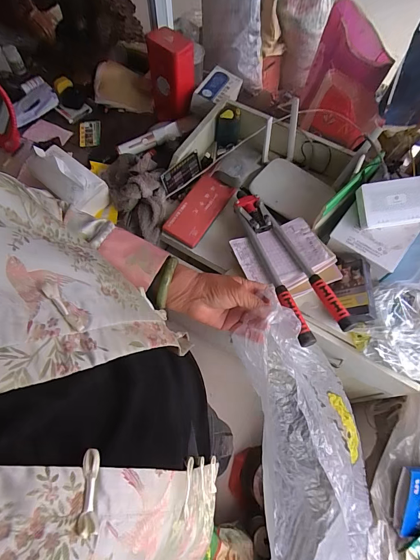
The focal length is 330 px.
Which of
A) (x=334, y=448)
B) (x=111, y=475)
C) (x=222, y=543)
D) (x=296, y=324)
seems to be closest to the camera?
(x=111, y=475)

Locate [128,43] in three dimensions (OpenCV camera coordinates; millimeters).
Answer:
(-210, -611, 857)

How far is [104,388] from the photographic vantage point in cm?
24.0

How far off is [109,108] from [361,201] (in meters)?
0.706

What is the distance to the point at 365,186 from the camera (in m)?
0.668

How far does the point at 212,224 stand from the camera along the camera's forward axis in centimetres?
74.8

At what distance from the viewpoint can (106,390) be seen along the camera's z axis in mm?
240

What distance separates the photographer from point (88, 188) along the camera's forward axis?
72.7cm

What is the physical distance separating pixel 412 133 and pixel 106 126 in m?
0.742

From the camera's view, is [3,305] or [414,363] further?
[414,363]

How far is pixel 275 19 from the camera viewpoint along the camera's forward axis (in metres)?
1.543

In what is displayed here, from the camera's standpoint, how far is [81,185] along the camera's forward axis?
2.336 feet

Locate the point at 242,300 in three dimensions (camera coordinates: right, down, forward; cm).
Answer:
(4.3, 2.8, 43.2)

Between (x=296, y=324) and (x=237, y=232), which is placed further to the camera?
(x=237, y=232)

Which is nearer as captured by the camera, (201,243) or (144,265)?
(144,265)

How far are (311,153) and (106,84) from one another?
1.915ft

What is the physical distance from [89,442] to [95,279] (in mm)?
134

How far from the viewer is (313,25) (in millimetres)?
1663

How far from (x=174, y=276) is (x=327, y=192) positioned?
503 millimetres

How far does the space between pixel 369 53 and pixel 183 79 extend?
0.876m

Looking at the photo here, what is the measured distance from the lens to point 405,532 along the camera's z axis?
2.157 feet

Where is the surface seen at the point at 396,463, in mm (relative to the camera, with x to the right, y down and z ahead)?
(409, 403, 714)

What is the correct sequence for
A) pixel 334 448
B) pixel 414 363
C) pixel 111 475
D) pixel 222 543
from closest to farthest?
pixel 111 475 < pixel 334 448 < pixel 414 363 < pixel 222 543
